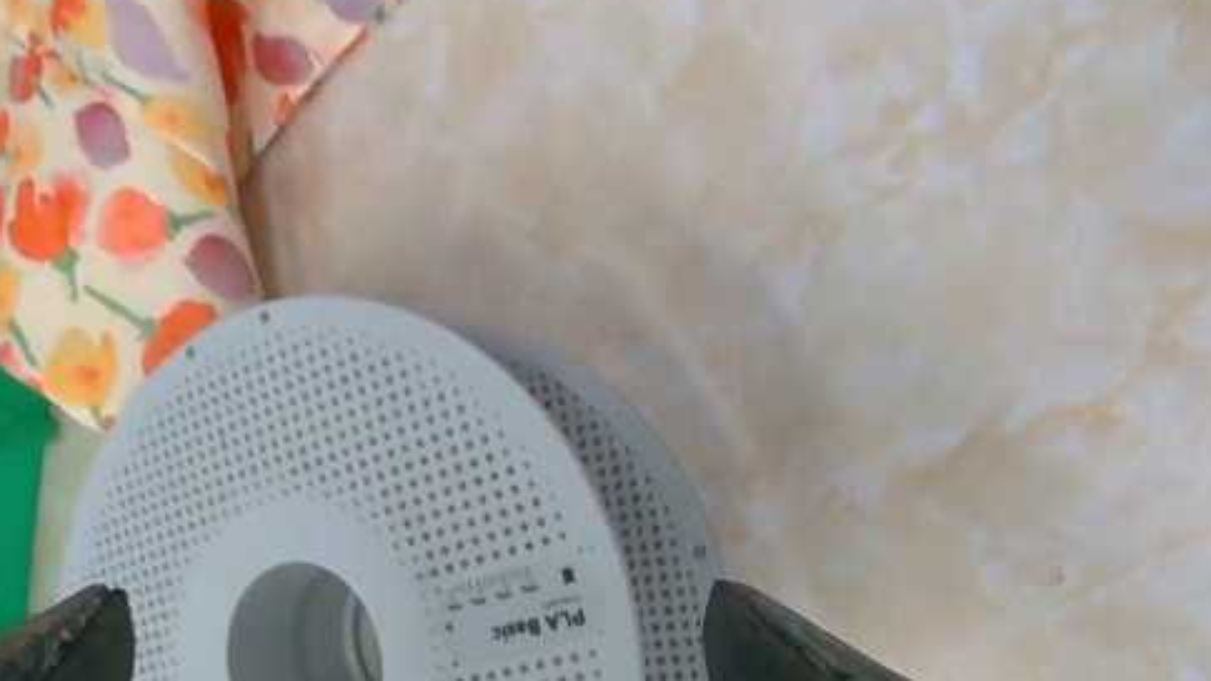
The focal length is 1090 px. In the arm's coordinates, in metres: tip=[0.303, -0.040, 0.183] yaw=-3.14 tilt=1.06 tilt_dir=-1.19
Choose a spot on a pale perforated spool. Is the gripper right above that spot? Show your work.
Pale perforated spool: pixel (486, 597)
Going straight down, the gripper lands at: (775, 573)
Gap right in the image ≈ -0.051 m
Gap up in the image ≈ -0.006 m
Image right, in the arm's axes = (cos(yaw), sin(yaw)) = (cos(-3.14), sin(-3.14)) = (-1.000, -0.002)
Image up, in the arm's axes = (-sin(yaw), cos(yaw)) = (0.002, -1.000)
Move = gap right × image right + gap up × image up = -0.051 × (-1.000, -0.002) + (-0.006) × (0.002, -1.000) = (0.051, 0.006) m
Goal = tip + move = (0.303, -0.040) + (0.051, 0.006) = (0.354, -0.034) m
Distance to move = √(0.051² + 0.006²) = 0.051 m
Lined up (within 0.02 m)? 0.051 ≥ 0.02, so no
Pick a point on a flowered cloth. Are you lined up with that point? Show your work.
Flowered cloth: pixel (111, 71)
Going straight down, the gripper lands at: (775, 573)
Gap right in the image ≈ -0.198 m
Gap up in the image ≈ 0.162 m
Image right, in the arm's axes = (cos(yaw), sin(yaw)) = (cos(-3.14), sin(-3.14)) = (-1.000, -0.002)
Image up, in the arm's axes = (-sin(yaw), cos(yaw)) = (0.002, -1.000)
Move = gap right × image right + gap up × image up = -0.198 × (-1.000, -0.002) + 0.162 × (0.002, -1.000) = (0.198, -0.162) m
Goal = tip + move = (0.303, -0.040) + (0.198, -0.162) = (0.501, -0.202) m
Distance to move = √(0.198² + (-0.162)²) = 0.256 m
Lined up (within 0.02 m)? 0.256 ≥ 0.02, so no
